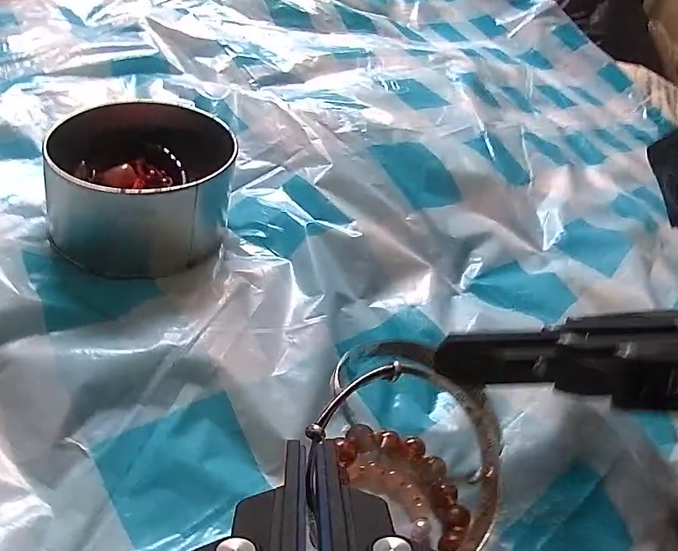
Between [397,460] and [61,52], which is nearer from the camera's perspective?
[397,460]

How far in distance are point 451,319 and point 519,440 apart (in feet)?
0.25

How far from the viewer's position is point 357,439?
0.18 metres

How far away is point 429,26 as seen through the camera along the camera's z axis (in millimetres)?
723

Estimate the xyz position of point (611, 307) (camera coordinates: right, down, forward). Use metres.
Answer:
(0.180, 0.016, 0.281)

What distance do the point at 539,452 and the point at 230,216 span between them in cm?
20.1

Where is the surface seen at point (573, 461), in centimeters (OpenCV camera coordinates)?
(10.6, 7.9, 18.3)

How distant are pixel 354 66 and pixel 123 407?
0.41 meters

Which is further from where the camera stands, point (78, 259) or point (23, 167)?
point (23, 167)

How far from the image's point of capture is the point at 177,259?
21.7 cm

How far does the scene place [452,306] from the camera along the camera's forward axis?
0.842 feet

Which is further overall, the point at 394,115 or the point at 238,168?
the point at 394,115

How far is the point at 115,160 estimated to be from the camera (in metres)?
0.25

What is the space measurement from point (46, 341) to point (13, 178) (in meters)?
0.13

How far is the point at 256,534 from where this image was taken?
79 millimetres

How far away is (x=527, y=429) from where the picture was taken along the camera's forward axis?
197 millimetres

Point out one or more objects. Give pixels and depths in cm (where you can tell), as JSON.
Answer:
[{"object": "round metal tin", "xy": [140, 199], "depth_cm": 18.5}, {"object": "plastic sheet", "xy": [384, 154], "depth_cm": 31.6}, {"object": "amber bead bracelet", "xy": [404, 466]}, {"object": "thin silver open bangle", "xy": [349, 384]}]

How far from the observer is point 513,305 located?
0.27m
